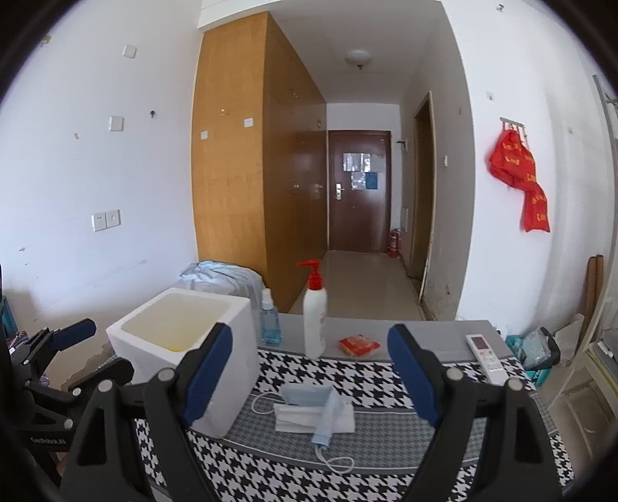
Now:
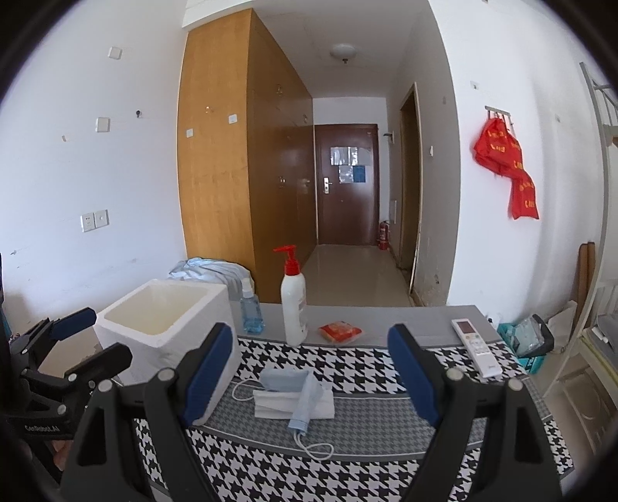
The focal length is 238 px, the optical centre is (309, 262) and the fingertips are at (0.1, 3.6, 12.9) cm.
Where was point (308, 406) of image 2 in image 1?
[331, 422]
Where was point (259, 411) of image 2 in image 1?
[280, 424]
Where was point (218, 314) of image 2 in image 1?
[241, 328]
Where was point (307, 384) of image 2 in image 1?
[330, 400]
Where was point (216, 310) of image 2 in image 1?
[240, 324]
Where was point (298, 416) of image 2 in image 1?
[322, 431]
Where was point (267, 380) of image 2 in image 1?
[288, 394]
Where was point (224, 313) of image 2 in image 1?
[247, 327]
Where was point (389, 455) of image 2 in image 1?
[406, 468]
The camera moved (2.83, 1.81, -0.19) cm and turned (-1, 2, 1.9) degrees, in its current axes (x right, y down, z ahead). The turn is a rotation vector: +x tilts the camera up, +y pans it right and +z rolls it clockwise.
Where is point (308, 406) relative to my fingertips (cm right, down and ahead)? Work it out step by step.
Match in image 1: (331, 422)
Lens distortion: too large to triangulate
Depth by eye ≈ 26.9 cm
Right of the camera ≈ -0.2 cm
Down from the camera ≈ 18.8 cm
From the fingertips = (right, down, depth) - fingertips = (-0.2, 18.8, 26.9) - (0.1, 3.6, 12.9) = (-0.3, 15.2, 14.0) cm
If I closed now, would that point be between the fingertips? no
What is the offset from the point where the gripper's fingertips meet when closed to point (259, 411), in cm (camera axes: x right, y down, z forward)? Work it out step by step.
Match in image 1: (280, 424)
Lens distortion: too large to triangulate
Depth by eye ≈ 29.4 cm
Right of the camera ≈ -7.4 cm
Down from the camera ≈ 21.8 cm
From the fingertips = (right, down, depth) - fingertips = (-7.4, 21.8, 29.4) - (0.1, 3.6, 12.9) = (-7.5, 18.2, 16.5) cm
If I closed now, would that point be between the fingertips? no
